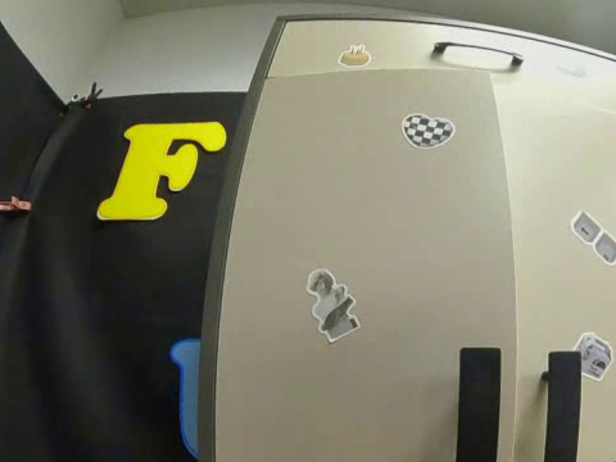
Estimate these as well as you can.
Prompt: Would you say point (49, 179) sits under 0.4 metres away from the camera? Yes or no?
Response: no

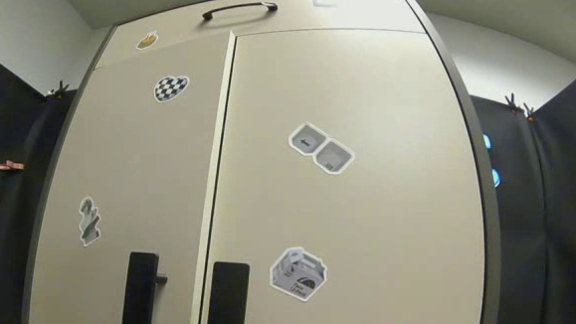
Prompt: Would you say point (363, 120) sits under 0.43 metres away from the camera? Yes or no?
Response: yes

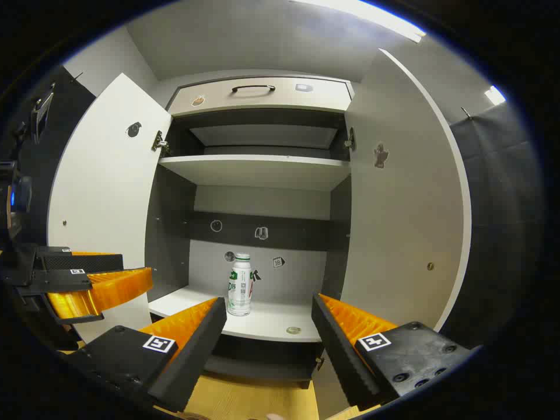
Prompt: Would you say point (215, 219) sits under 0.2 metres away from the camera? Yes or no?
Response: no

